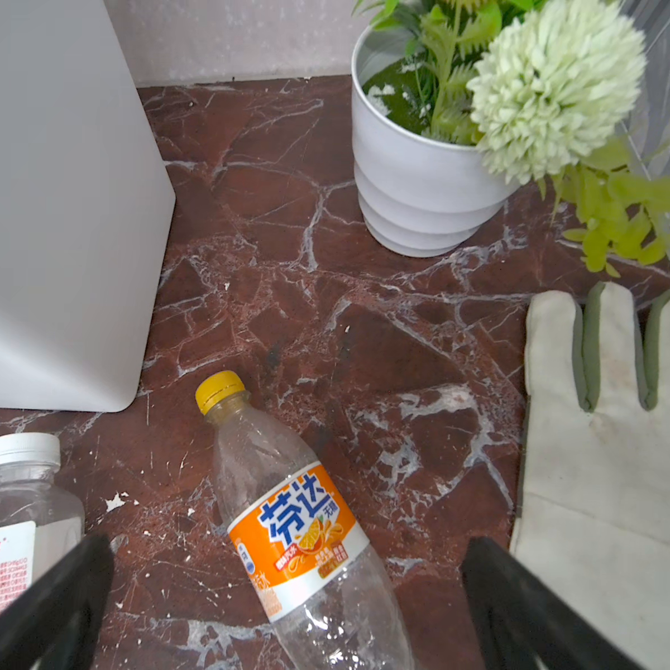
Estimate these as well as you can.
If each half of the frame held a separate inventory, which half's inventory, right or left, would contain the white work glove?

right

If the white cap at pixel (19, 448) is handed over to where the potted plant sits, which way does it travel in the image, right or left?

right

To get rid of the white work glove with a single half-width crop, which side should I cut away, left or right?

right

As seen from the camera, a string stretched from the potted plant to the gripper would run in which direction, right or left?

left

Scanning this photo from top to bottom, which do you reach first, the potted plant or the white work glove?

the potted plant

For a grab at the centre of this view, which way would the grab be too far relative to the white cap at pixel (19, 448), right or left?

right

